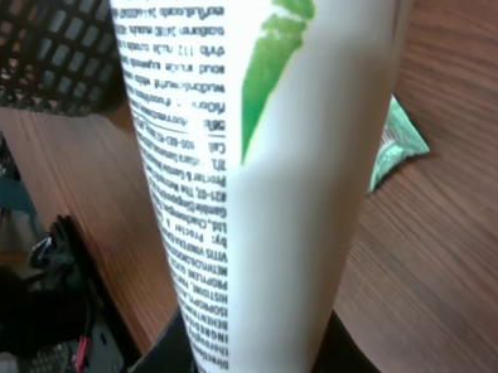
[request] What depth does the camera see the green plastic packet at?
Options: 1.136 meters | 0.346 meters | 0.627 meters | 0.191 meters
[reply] 0.346 meters
